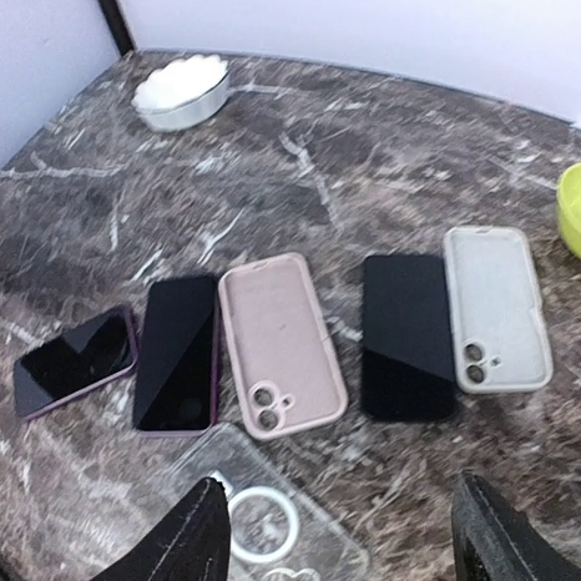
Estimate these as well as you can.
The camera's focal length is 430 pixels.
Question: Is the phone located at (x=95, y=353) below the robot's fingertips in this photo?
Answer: No

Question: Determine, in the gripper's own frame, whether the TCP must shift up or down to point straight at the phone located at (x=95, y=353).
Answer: Down

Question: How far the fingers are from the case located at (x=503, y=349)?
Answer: 25.6 cm

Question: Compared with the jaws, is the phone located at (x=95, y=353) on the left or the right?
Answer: Left

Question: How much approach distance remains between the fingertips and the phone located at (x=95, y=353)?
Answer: 21.6 cm

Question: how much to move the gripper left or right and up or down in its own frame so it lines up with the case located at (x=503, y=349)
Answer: Right: 12.7 cm and down: 9.6 cm

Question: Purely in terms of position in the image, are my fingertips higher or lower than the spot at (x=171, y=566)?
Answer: Higher

